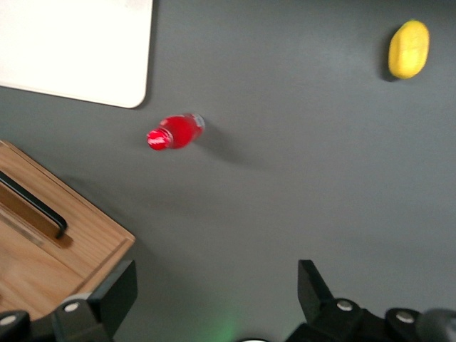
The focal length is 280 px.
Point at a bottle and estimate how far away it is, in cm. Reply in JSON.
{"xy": [176, 131], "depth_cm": 38.9}
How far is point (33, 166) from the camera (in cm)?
54.8
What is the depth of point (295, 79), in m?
0.490
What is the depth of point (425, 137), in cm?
50.1
